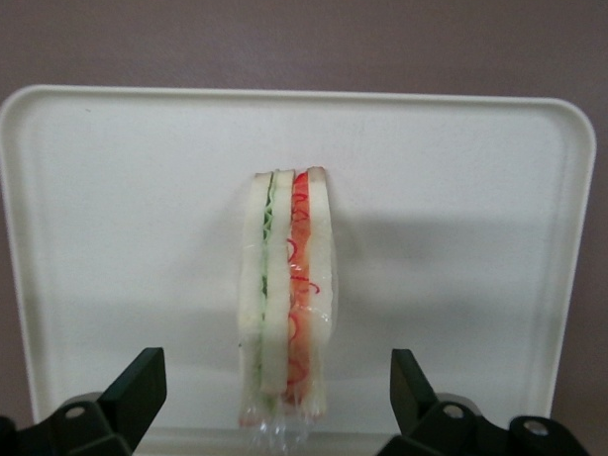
closest to lens, the sandwich at column 287, row 285 or the cream tray at column 109, row 187	the sandwich
far object pixel column 306, row 396 vs pixel column 328, row 411	pixel column 328, row 411
pixel column 303, row 396 camera distance	7.4 in
sensor-to-pixel column 114, row 364 distance	11.2 in
pixel column 65, row 267 depth (from camera)	10.7 in
